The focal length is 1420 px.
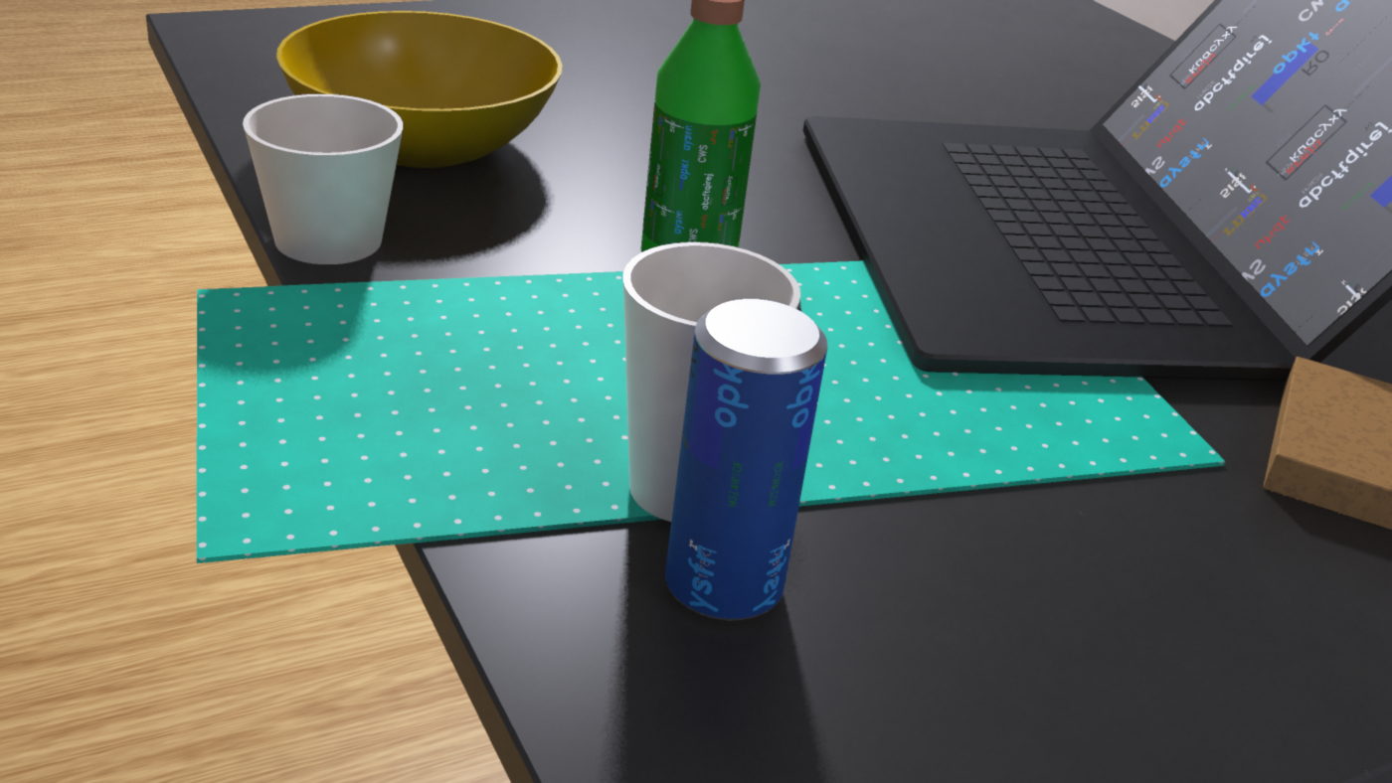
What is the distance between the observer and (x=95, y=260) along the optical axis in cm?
240.7

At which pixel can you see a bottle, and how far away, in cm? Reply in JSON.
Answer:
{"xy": [702, 132], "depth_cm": 81.9}

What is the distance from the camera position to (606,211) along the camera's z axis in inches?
36.99

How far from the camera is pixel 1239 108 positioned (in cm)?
98.8

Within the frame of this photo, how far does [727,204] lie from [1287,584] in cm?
37.6

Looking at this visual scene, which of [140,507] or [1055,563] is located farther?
[140,507]

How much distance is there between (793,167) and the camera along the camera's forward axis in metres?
1.034

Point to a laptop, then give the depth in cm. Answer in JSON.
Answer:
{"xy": [1145, 210], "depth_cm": 99.8}

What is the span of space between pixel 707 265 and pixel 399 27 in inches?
19.30

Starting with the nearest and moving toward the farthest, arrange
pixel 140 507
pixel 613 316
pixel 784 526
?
pixel 784 526 → pixel 613 316 → pixel 140 507

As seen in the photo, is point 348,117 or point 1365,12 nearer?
point 348,117

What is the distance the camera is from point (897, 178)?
3.278 feet

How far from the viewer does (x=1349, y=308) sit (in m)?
0.822

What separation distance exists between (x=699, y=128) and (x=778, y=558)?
314 millimetres

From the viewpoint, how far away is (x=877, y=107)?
1.154m

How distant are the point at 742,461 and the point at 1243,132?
1.906ft

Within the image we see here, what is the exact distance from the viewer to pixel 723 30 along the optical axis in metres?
0.805

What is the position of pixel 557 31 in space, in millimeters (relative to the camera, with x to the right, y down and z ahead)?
(-120, -312, 1229)

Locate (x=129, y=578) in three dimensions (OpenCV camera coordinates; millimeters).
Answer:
(-703, 233, 1759)
